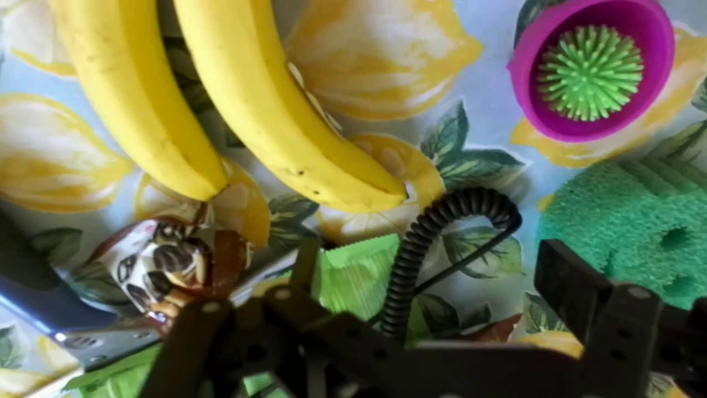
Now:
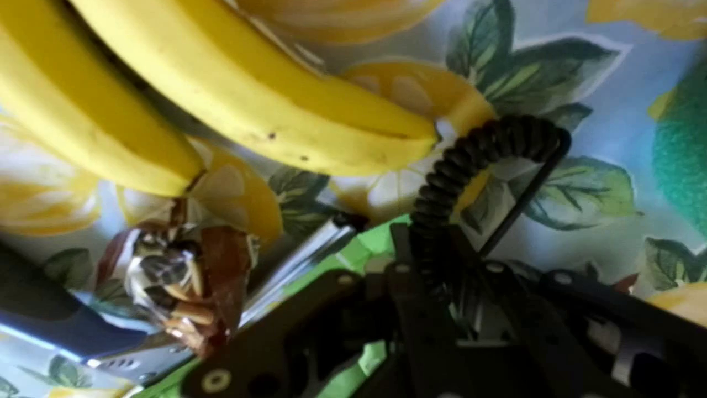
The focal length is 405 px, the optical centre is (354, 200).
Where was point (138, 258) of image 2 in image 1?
[154, 245]
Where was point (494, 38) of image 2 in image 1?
[453, 138]
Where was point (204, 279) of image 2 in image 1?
[208, 271]
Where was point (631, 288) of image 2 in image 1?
[515, 325]
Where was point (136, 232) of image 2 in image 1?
[150, 224]
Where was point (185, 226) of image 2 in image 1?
[200, 226]
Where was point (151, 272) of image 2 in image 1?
[158, 259]
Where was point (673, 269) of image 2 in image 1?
[539, 318]
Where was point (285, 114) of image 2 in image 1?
[315, 160]
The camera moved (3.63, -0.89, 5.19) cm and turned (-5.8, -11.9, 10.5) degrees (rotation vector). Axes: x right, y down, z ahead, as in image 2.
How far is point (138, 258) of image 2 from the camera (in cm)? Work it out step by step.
Same point in image 1: (154, 245)
Lens distortion: small
Without the rotation = (154, 245) rotated by (5.8, 11.9, -10.5) degrees = (258, 228)
Disparity in x = 258 - 138 = 120 px
Pixels from centre = 258 - 354 = -96 px
Depth = (focal length × move right - pixels from centre × move ahead) / disparity = (405 × 3.63 - (-96) × 5.19) / 120 = (1470.15 - (-498.24)) / 120 = 1968.39 / 120 = 16.4 cm
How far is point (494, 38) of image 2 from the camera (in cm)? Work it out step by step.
Same point in image 1: (453, 138)
Lens distortion: small
Without the rotation = (453, 138) rotated by (5.8, 11.9, -10.5) degrees = (533, 62)
Disparity in x = 533 - 494 = 39 px
Pixels from centre = 533 - 354 = 179 px
Depth = (focal length × move right - pixels from centre × move ahead) / disparity = (405 × 3.63 - 179 × 5.19) / 39 = (1470.15 - 929.01) / 39 = 541.14 / 39 = 13.9 cm
